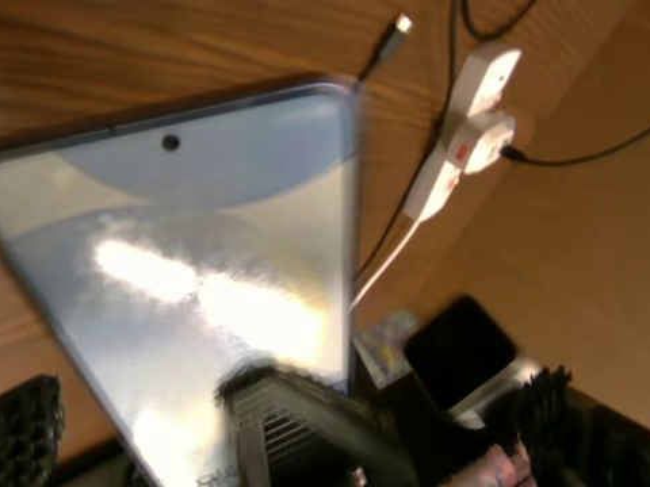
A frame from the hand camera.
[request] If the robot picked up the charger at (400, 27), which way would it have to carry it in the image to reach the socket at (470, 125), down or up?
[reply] down
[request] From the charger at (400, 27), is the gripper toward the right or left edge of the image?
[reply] left
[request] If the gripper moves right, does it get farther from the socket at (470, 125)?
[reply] no
